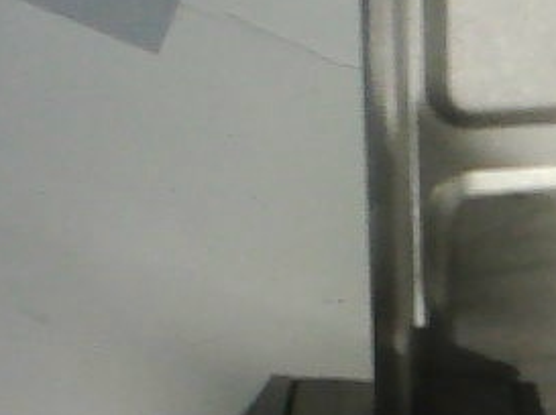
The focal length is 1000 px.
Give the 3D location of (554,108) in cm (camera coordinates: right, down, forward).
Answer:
(3.3, -1.2, 11.9)

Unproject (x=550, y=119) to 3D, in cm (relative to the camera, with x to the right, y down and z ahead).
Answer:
(3.3, -1.1, 11.8)

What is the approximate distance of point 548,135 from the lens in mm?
118

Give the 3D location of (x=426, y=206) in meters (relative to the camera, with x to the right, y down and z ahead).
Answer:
(0.017, 0.000, 0.116)

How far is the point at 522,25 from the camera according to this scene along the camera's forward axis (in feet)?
0.385

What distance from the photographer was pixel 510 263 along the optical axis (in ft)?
0.411

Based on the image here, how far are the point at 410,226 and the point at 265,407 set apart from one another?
2.6cm

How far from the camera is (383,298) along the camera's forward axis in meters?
0.112

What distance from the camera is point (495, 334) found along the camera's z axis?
127 mm

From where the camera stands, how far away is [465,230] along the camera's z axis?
0.121 m

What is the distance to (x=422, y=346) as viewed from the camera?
0.363 ft

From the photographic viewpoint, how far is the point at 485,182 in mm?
118

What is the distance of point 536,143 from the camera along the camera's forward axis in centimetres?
11.7
